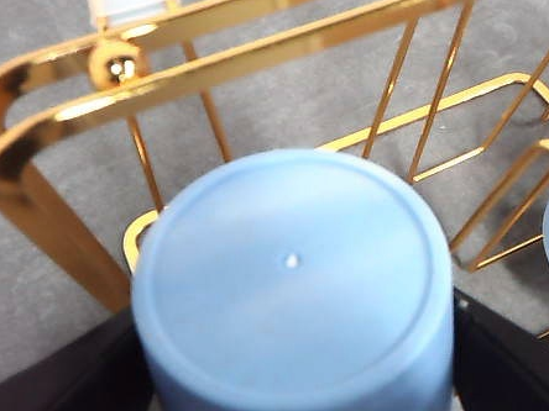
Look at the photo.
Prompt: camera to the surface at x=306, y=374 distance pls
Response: about 0.084 m

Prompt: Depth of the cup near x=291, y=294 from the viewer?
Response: about 0.092 m

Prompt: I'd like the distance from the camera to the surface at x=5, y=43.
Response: about 0.324 m

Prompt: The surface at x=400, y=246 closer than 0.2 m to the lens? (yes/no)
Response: yes

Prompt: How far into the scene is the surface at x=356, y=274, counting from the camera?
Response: about 0.093 m

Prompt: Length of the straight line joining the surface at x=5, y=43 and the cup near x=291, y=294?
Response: about 0.298 m

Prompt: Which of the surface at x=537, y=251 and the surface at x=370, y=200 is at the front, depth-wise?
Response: the surface at x=370, y=200

